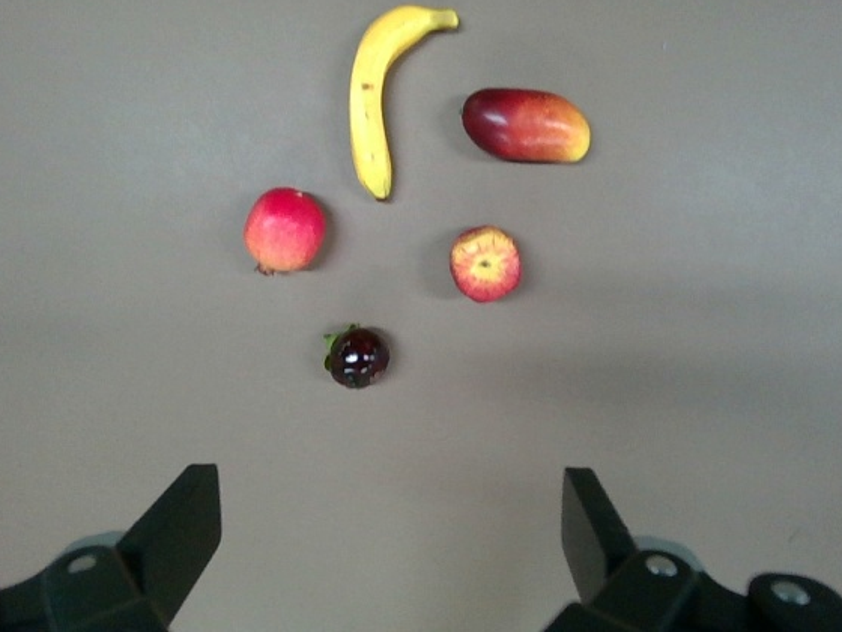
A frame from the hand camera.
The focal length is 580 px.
In a NumPy image array indexed as img[row, col] with row 0 at the top, is the row index of the banana smaller than that of the apple?
yes

After applying np.flipud to the image, which would appear lower, the banana or the apple?
the banana

